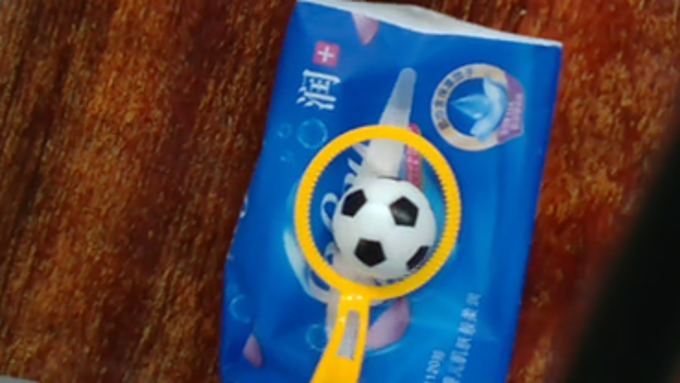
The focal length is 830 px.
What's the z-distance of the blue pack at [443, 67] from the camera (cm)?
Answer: Roughly 29.4 centimeters
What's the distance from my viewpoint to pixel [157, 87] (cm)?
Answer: Roughly 33.5 centimeters
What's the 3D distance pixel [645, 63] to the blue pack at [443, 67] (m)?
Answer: Roughly 0.092 meters
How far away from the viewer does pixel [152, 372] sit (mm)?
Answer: Roughly 331 millimeters
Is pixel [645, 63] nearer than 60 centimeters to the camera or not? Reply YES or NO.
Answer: YES
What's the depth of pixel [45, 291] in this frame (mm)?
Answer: Roughly 332 millimeters
